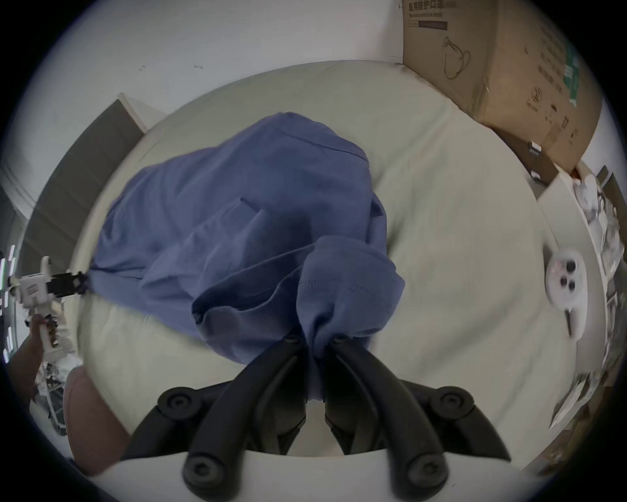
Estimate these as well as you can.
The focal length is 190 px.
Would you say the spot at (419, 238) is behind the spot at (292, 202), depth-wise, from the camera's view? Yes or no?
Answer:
no
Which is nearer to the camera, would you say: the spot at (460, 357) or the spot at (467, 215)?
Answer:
spot at (460, 357)
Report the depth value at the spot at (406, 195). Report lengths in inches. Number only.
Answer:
5.7
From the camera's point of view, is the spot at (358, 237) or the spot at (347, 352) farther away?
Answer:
spot at (358, 237)
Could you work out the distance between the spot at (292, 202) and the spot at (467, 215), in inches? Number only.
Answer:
6.3
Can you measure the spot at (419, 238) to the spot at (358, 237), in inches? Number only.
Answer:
1.9
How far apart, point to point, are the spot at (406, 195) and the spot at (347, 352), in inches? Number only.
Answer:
5.3
